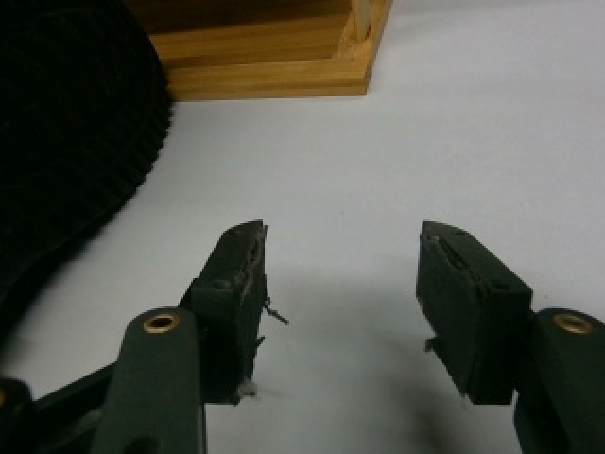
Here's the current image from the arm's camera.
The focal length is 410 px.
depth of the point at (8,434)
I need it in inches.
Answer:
1.9 in.
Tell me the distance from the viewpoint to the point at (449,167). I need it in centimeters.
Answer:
16.1 cm.
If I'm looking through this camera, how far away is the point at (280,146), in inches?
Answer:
7.6 in.
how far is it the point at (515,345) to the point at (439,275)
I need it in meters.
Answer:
0.020 m.
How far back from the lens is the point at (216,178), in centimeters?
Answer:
18.8 cm.
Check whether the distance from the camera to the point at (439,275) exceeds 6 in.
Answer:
No.
